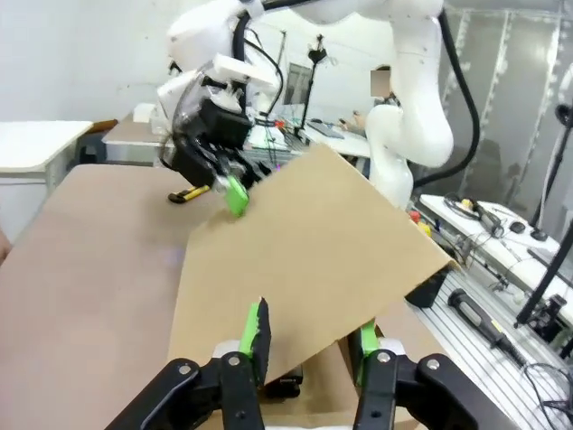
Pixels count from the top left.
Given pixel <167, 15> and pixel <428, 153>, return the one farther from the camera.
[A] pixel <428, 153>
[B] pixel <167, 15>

B

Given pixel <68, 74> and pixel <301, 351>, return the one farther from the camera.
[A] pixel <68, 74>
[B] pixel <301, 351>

A

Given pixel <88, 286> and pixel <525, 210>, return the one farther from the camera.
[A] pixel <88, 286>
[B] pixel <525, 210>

B

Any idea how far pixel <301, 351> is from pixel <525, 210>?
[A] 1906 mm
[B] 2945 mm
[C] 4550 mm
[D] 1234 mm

B

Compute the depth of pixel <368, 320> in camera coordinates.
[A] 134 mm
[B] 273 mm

A

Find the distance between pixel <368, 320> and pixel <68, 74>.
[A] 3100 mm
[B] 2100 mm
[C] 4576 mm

A

